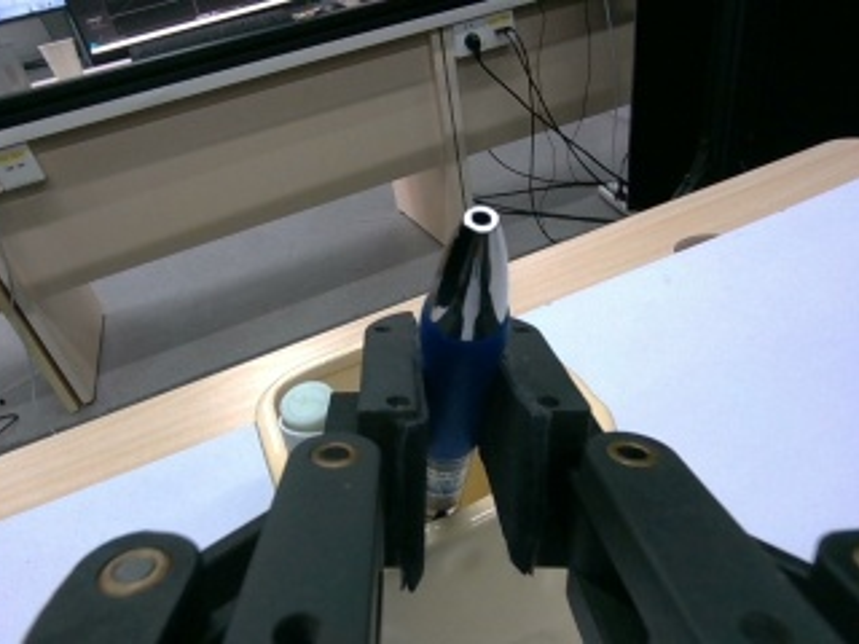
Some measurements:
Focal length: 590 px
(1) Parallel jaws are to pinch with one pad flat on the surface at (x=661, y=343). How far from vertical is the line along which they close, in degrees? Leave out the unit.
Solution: 0
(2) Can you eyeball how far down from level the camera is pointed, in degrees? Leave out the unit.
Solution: 33
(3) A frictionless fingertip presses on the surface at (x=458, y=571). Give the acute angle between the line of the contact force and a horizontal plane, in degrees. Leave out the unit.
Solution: 3
